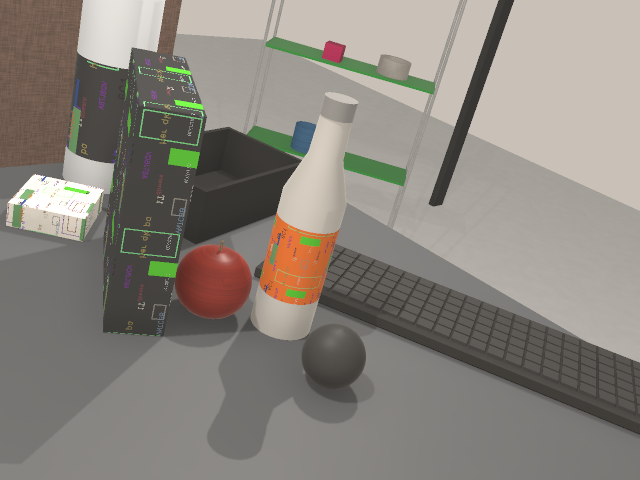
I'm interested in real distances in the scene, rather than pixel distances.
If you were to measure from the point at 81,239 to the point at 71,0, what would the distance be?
517mm

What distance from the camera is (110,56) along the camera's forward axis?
816 millimetres

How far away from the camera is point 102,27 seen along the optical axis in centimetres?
80.4

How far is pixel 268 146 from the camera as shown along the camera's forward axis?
99.9 centimetres

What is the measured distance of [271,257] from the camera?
0.678 m

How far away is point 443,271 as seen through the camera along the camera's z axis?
937 millimetres

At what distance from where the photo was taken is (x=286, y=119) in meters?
4.737

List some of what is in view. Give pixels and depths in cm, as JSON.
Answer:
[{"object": "box", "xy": [150, 192], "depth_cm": 58.8}, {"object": "bottle", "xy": [306, 228], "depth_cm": 65.1}]

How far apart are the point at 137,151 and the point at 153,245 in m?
0.084

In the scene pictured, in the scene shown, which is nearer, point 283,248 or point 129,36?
point 283,248

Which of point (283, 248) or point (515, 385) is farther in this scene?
point (515, 385)

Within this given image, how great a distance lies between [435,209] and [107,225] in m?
3.280

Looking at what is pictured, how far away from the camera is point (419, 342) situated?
0.754 metres

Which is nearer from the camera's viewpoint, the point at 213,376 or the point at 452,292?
the point at 213,376

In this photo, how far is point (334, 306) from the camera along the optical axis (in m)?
0.774

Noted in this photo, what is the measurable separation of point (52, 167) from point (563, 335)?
2.115ft

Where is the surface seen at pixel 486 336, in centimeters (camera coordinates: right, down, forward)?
(17.5, 10.1, 77.3)

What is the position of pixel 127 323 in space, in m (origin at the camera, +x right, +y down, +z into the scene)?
(-0.167, 0.072, 0.638)
